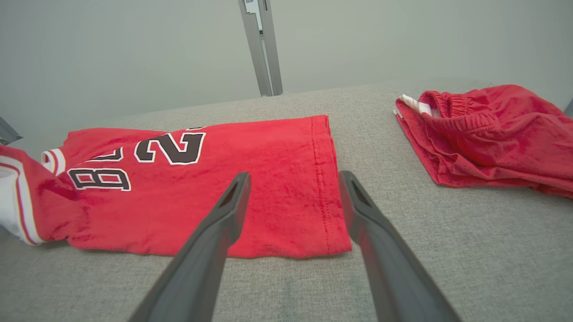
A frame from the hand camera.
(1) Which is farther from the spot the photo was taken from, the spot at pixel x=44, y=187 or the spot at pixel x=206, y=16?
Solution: spot at pixel x=206, y=16
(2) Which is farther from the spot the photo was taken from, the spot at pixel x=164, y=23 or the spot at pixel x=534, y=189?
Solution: spot at pixel x=164, y=23
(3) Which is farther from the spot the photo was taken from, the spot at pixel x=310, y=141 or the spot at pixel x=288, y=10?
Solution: spot at pixel x=288, y=10
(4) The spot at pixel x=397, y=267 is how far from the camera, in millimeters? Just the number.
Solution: 62
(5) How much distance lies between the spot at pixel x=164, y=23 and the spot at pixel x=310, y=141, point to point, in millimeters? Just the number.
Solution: 612
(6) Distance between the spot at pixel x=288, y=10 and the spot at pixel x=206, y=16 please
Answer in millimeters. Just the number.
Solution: 216
